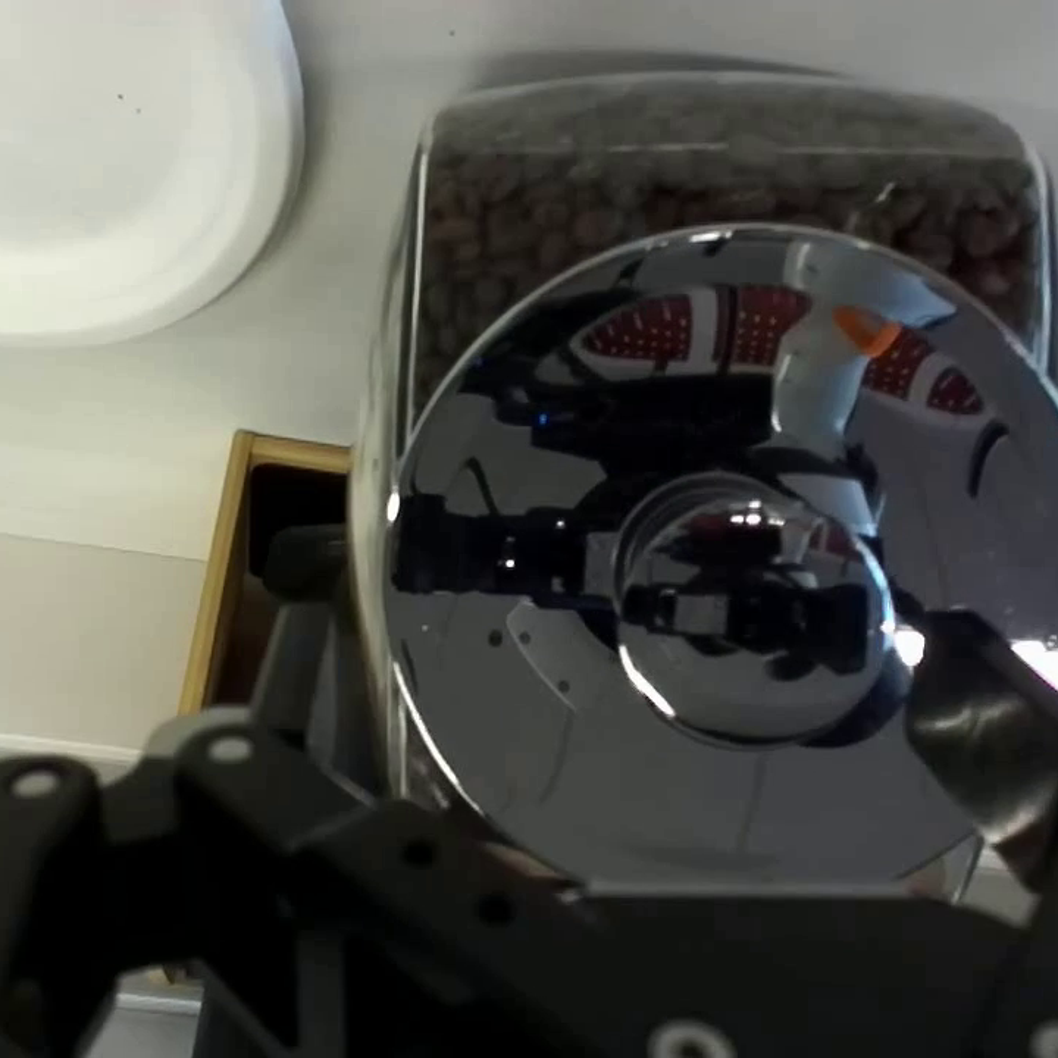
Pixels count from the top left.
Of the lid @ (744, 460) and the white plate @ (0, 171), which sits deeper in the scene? the white plate
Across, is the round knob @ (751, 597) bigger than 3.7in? no
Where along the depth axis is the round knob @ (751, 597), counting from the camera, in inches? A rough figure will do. 7in
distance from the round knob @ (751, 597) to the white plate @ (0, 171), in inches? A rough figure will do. 10in
